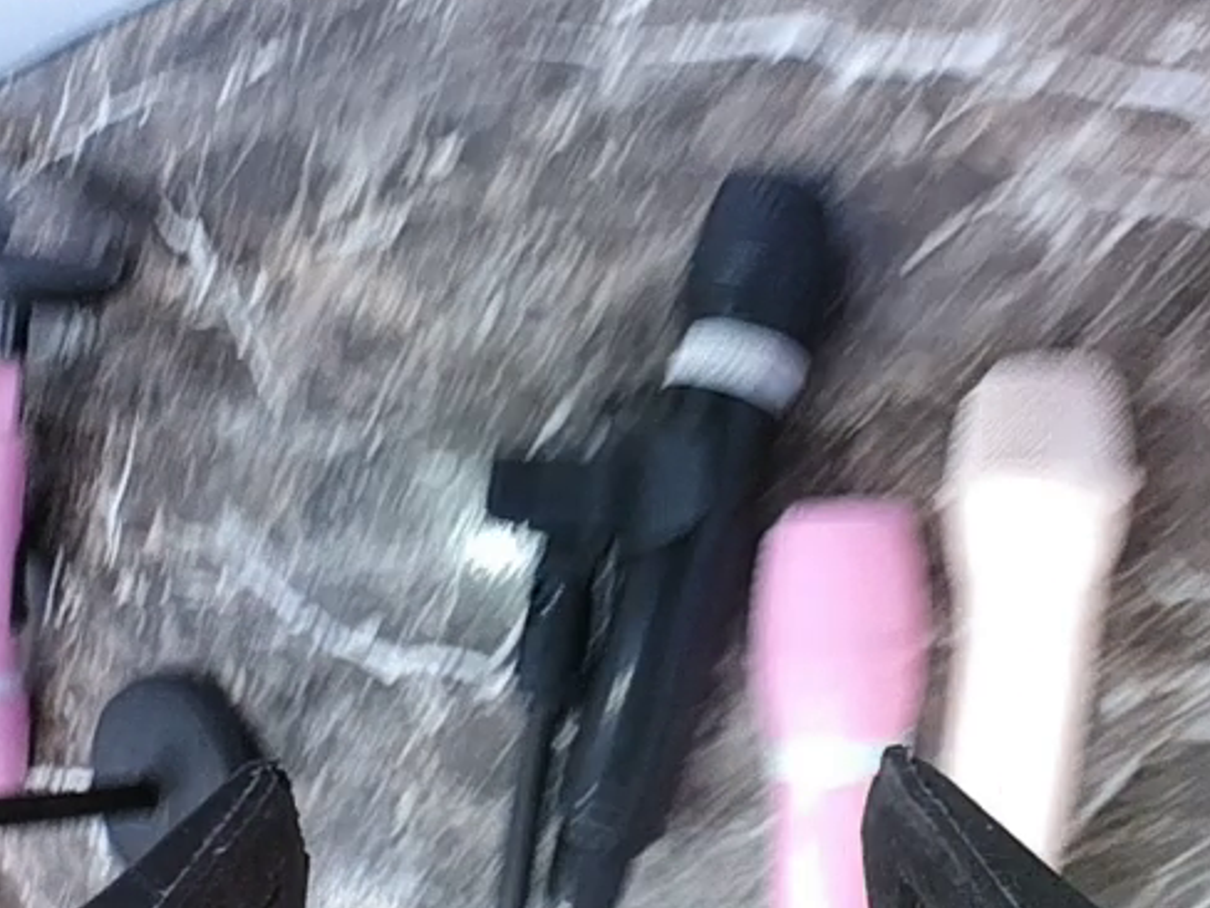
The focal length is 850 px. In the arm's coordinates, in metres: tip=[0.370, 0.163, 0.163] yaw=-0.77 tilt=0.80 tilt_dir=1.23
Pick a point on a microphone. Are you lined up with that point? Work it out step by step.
Microphone: at (839, 628)
Spot straight below the gripper: (780, 698)
Error right in the image ~ 0.016 m
Error up in the image ~ 0.018 m
Image right, in the arm's axes = (cos(yaw), sin(yaw)) = (cos(-0.77), sin(-0.77)) = (0.718, -0.696)
Image up, in the arm's axes = (-sin(yaw), cos(yaw)) = (0.696, 0.718)
Move = error right * image right + error up * image up = 0.016 * (0.718, -0.696) + 0.018 * (0.696, 0.718) = (0.024, 0.002) m
Target = tip + move = (0.370, 0.163) + (0.024, 0.002) = (0.394, 0.165) m
Length of the move = sqrt(0.024**2 + 0.002**2) = 0.024 m
Lined up (within 0.02 m)? 0.024 >= 0.02, so no
